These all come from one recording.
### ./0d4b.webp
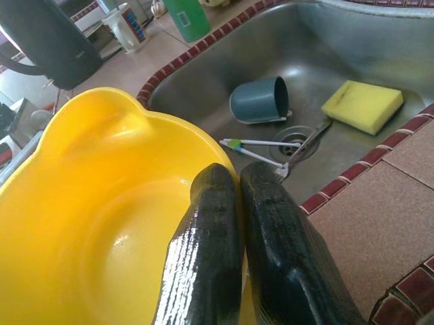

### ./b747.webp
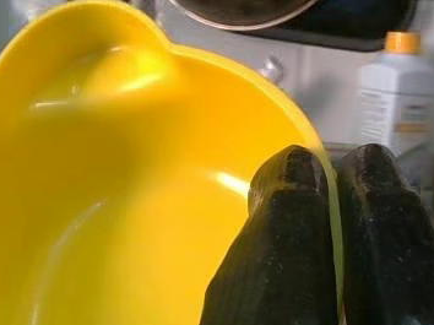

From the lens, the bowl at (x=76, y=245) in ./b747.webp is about 16.9 centimeters away.
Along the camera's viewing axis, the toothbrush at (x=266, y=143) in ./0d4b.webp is 48.1 centimeters out.
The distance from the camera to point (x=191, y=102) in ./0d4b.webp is 53.6 centimeters.
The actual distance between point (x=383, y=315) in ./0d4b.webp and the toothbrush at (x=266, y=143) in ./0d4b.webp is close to 36.0 centimeters.
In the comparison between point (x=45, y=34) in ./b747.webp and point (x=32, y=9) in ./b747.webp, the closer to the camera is point (x=45, y=34) in ./b747.webp.
